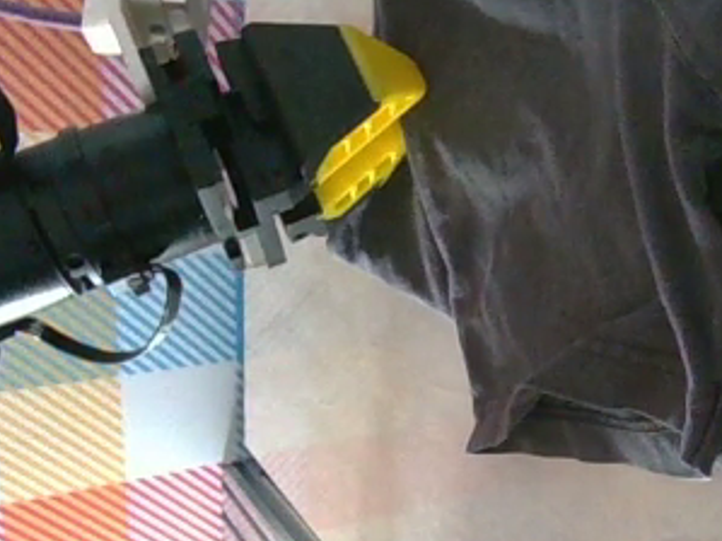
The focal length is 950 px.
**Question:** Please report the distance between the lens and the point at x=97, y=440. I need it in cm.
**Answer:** 72.2 centimeters

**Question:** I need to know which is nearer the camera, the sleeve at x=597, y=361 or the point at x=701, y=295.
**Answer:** the point at x=701, y=295

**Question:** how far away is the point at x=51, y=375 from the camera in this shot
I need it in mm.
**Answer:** 694 millimeters

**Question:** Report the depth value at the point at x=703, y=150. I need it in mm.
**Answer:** 241 millimeters

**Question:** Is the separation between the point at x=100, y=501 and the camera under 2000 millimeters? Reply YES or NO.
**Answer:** YES

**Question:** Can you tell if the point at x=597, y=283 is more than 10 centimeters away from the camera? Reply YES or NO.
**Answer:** YES

